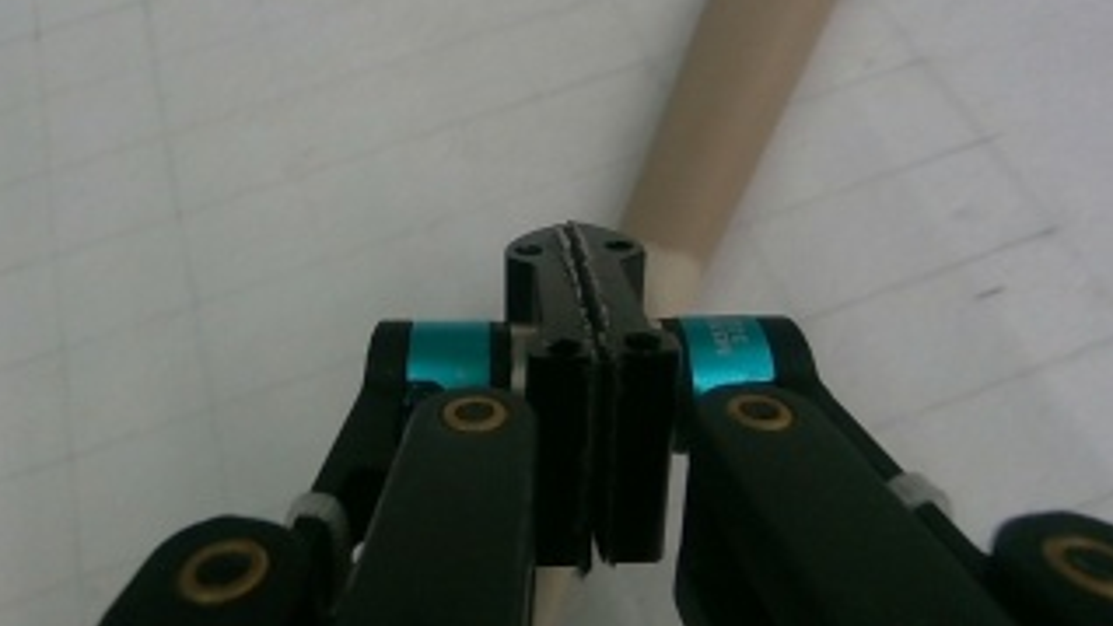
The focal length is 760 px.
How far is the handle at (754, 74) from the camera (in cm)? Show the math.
Real span ≈ 2.1 cm
Edge pixels: (689, 45), (791, 90)
Span in pixels = sqrt((791 - 689)^2 + (90 - 45)^2) = 111 px
Depth = focal length * real span / span in pixels = 760 * 2.1 / 111 = 14.4 cm
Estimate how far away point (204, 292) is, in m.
0.135
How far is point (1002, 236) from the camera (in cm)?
12.7
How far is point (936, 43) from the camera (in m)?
0.146
